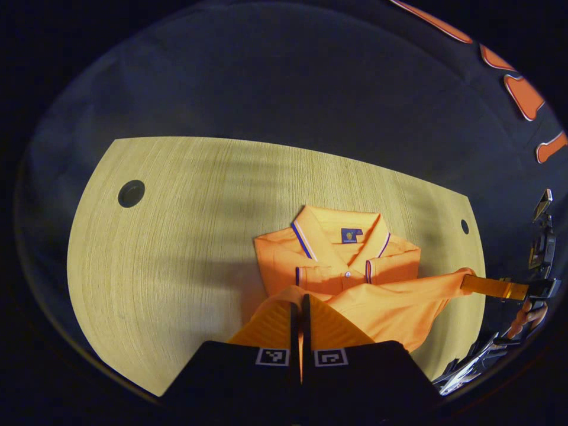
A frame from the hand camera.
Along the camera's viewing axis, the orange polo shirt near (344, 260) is 27.7 centimetres out.
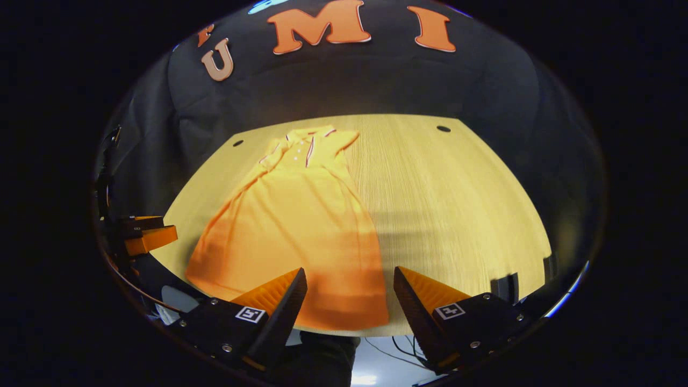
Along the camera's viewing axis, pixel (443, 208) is 28.7 centimetres out.
